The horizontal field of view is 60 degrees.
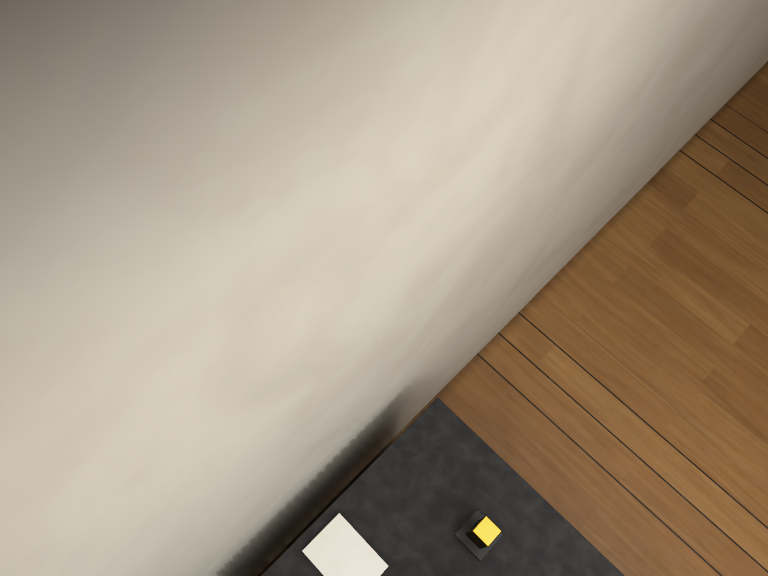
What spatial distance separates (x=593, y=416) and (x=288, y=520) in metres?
1.271

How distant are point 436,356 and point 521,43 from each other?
127.4 centimetres

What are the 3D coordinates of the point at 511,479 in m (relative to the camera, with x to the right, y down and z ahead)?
(0.338, 0.508, 1.763)

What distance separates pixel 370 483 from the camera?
5.756ft

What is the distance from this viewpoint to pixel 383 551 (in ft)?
5.535

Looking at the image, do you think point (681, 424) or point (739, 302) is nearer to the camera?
point (681, 424)

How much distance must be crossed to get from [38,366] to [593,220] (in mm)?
2314

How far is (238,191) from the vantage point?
59.1cm

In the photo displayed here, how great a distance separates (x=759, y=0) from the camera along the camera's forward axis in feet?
6.376

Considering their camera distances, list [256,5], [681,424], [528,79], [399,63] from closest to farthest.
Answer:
[256,5] < [399,63] < [528,79] < [681,424]

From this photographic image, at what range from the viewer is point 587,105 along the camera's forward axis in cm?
129.7

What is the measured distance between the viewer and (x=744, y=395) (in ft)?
8.718

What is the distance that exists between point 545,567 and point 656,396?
1.218 meters

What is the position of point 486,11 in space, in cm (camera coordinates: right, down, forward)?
(10.9, -29.5, 70.9)

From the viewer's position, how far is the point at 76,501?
2.582 feet

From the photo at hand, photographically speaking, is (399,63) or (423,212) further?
(423,212)

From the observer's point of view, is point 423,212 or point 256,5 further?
point 423,212

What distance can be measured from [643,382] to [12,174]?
2642 mm

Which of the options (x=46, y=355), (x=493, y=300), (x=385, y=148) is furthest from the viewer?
(x=493, y=300)

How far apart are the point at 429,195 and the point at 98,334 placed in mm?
533

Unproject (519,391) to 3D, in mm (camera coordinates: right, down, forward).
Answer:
(540, 412, 2651)

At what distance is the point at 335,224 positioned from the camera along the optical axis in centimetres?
79.6

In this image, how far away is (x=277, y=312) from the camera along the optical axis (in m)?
0.849
